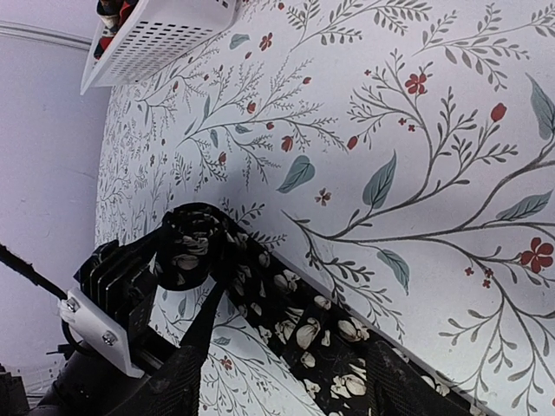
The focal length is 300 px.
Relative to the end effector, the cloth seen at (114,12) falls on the left.
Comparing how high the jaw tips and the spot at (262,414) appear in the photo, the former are higher.
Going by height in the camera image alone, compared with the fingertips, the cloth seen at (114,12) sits higher.
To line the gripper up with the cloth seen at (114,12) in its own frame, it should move 8.3 inches left and 7.5 inches up.
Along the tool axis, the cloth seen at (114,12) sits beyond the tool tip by 11.9 inches.
